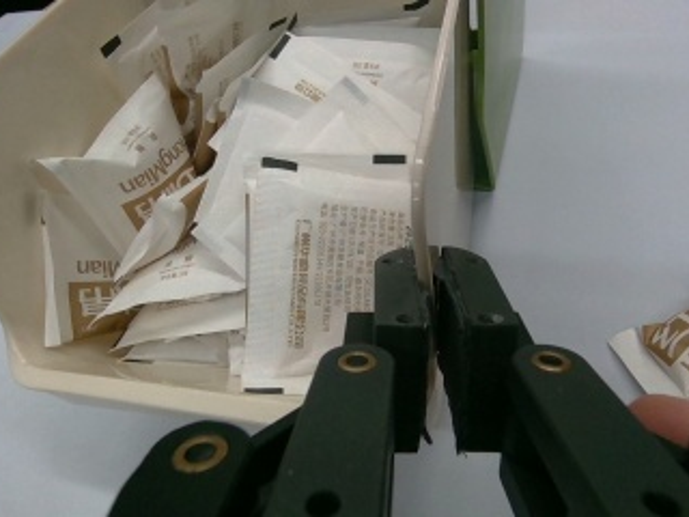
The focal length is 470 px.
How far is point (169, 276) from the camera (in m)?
0.151
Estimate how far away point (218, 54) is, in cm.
17.5
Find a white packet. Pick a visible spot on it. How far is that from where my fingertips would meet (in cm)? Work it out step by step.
Where the fingertips would meet: at (425, 294), depth ≈ 11.2 cm
White packet: at (134, 166), depth ≈ 16.2 cm
Forward = object depth − fingertip depth = 16.2 − 11.2 = 5.0 cm
Right of the fingertips ≈ -9.7 cm
Down from the fingertips ≈ -4.1 cm
Distance = √(forward² + right² + down²) = √(5.0² + (-9.7)² + (-4.1)²) = 11.7 cm
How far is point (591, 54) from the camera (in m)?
0.275
